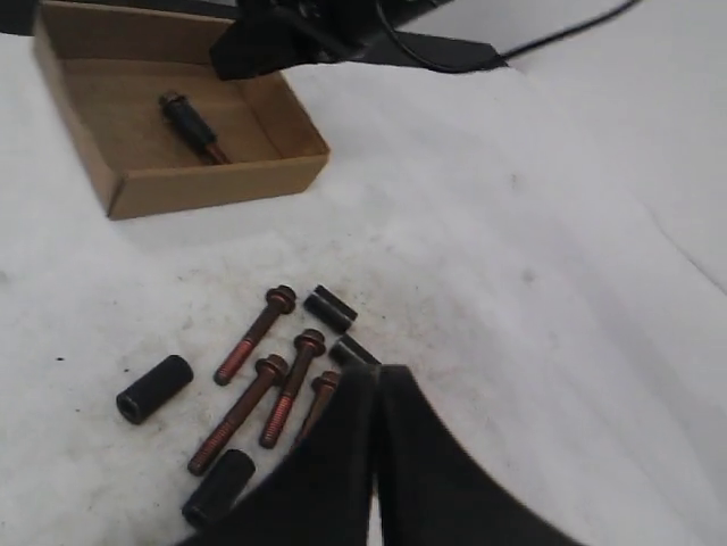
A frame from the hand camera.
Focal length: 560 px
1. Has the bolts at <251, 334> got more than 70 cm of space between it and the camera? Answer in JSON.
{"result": false}
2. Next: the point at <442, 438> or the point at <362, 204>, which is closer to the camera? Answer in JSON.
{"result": "point at <442, 438>"}
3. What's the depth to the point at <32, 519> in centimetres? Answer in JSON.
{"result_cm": 23.3}
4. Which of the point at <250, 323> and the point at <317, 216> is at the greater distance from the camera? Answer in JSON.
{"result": "point at <317, 216>"}
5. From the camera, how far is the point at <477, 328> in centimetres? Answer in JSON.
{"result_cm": 44.2}
